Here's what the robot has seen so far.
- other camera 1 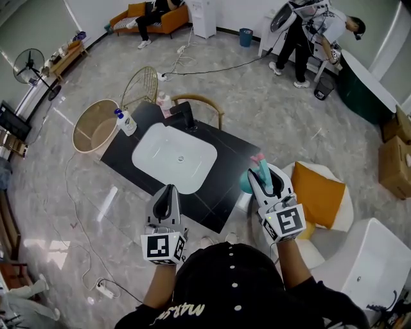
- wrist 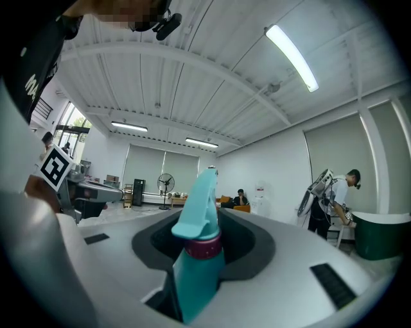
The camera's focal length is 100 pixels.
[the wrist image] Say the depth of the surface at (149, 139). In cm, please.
about 397 centimeters
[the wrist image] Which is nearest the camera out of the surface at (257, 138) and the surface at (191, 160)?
the surface at (257, 138)
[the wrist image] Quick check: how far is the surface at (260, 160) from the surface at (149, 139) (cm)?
about 456 centimeters
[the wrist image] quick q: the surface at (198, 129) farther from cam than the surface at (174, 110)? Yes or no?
yes
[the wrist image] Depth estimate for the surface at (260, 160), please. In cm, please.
about 279 centimeters
